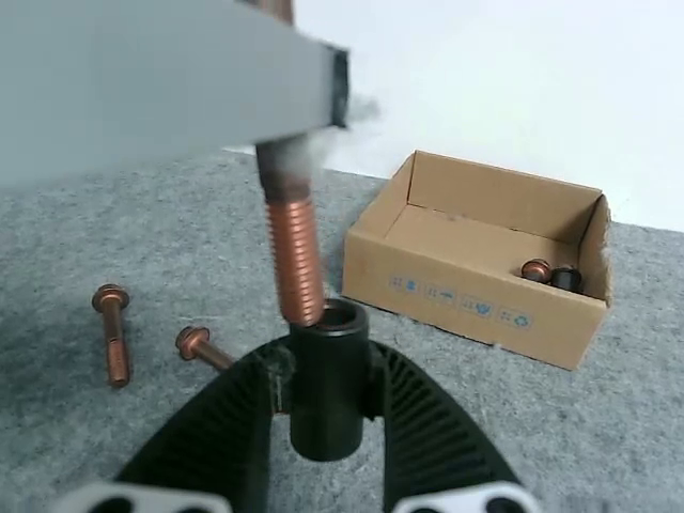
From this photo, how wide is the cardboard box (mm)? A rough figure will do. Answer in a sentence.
Side to side, the width of the cardboard box is about 156mm.
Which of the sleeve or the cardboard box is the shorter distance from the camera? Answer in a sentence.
Of the sleeve and the cardboard box, the one in front from the camera's view is the sleeve.
